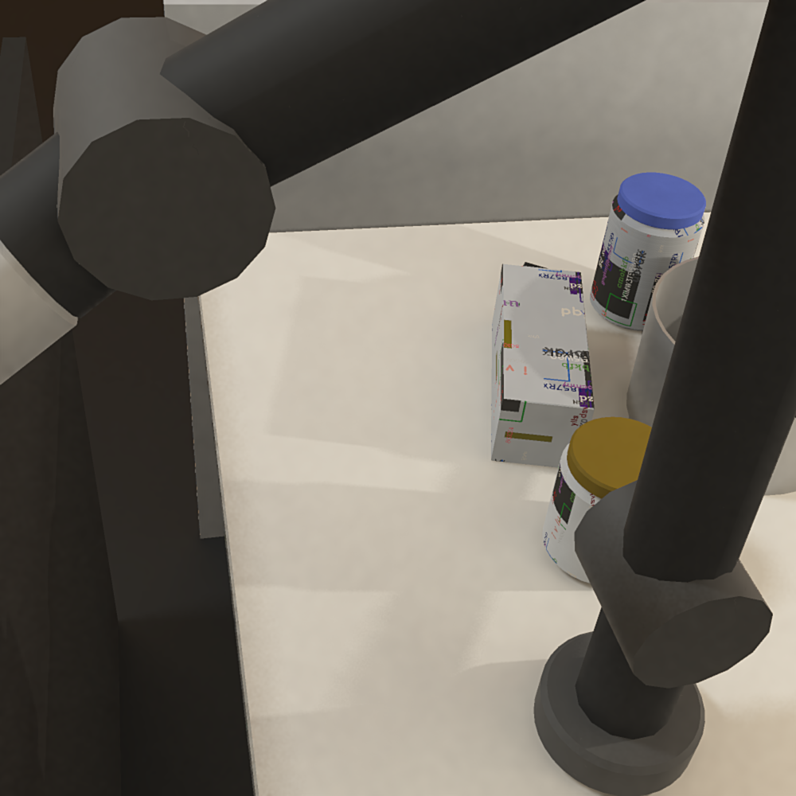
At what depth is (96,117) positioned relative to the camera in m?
0.408

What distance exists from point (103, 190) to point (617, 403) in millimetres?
669

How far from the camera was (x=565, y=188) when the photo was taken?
1.388 m

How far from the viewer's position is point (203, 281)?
451mm

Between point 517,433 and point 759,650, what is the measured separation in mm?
253

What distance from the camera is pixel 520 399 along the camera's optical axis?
0.879 meters

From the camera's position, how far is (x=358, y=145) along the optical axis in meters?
1.285

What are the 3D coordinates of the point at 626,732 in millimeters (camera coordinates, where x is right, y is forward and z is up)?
(148, 692, -216)

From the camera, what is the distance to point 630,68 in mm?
1290

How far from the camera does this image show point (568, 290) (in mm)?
999

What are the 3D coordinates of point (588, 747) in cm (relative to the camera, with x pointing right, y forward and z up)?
(12.2, 68.9, -22.5)

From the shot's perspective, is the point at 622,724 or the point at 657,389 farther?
the point at 657,389

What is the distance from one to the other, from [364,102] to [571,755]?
0.467m

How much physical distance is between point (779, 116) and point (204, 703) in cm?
126.1

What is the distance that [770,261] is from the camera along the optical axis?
448 mm

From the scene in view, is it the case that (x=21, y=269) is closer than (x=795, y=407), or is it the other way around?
(x=21, y=269)

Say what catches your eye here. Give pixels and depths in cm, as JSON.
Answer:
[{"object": "box", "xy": [538, 365], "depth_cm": 91.3}]

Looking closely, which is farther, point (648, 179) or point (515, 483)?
point (648, 179)
